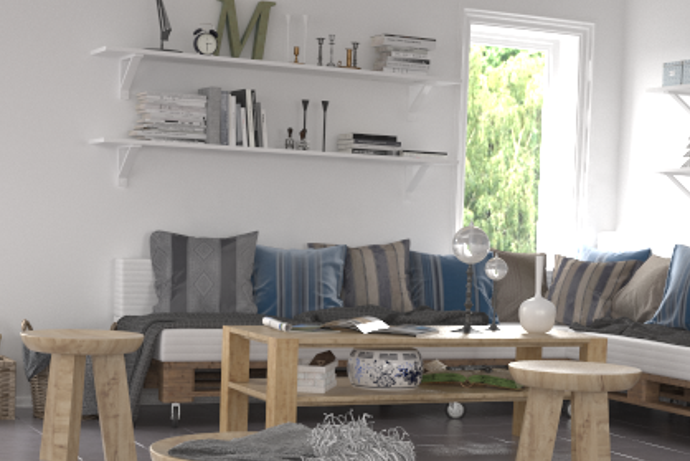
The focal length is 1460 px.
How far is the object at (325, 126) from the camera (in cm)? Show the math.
Edge pixels: (324, 100), (324, 151)
Physical span ≈ 25.6 cm
Apparent span = 151 - 100 = 51 px
Distance = focal length · physical span / apparent span = 1460 · 25.6 / 51 = 732.9 cm
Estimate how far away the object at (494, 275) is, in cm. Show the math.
Edge pixels: (495, 251), (495, 324)
Physical span ≈ 30.7 cm
Apparent span = 324 - 251 = 73 px
Distance = focal length · physical span / apparent span = 1460 · 30.7 / 73 = 614.0 cm
